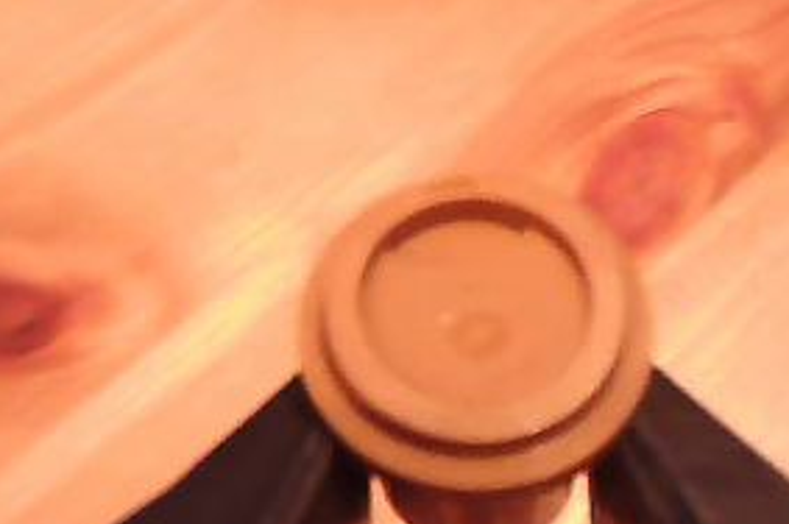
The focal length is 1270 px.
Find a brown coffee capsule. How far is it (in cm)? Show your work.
Location: (478, 335)
Edge pixels: (371, 209), (585, 467)
Apparent span = sqrt((585 - 371)**2 + (467 - 209)**2) = 335 px
Real span ~ 2.8 cm
Distance from the camera = focal length * real span / apparent span = 1270 * 2.8 / 335 = 10.6 cm
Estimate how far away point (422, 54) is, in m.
0.228
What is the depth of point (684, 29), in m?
0.230
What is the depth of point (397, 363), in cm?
10.5
